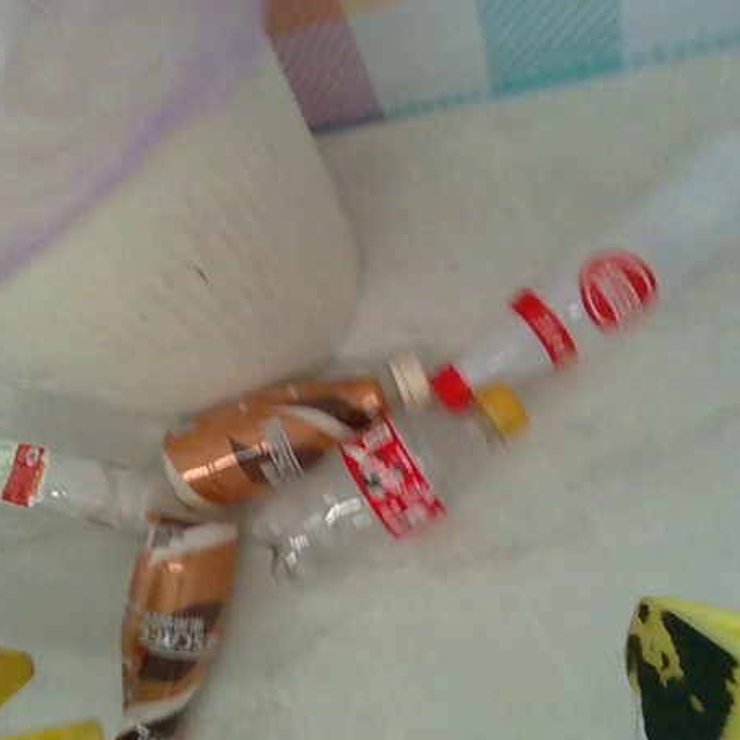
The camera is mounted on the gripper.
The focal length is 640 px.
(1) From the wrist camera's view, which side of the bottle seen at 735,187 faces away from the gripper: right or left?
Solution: right
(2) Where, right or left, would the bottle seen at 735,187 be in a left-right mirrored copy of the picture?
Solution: left
